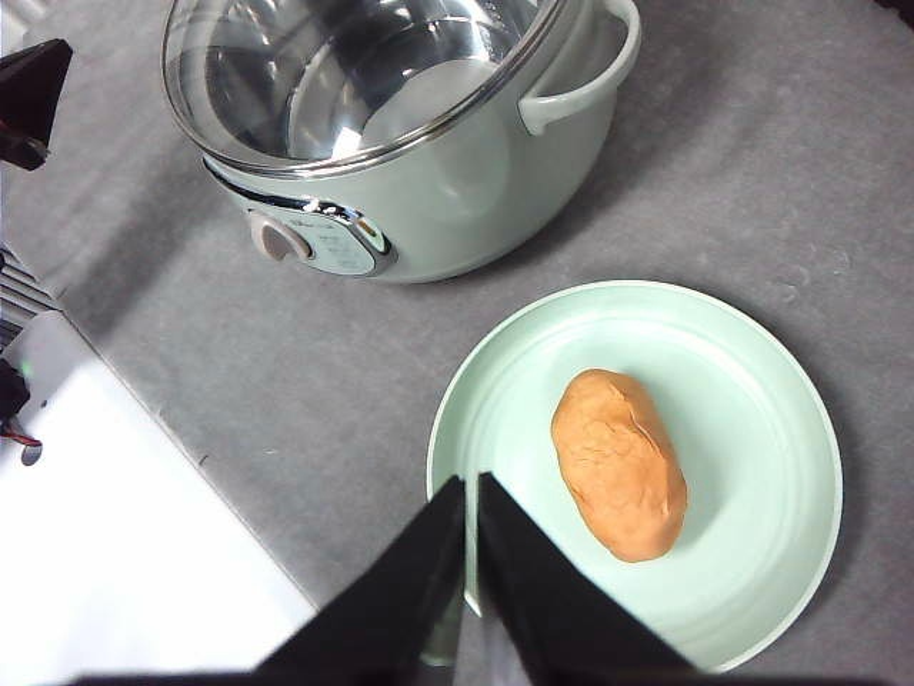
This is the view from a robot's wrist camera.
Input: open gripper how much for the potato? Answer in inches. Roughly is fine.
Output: 2 inches.
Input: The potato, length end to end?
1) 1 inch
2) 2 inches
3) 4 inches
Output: 3)
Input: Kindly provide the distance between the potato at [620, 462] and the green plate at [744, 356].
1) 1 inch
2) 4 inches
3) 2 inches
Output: 2)
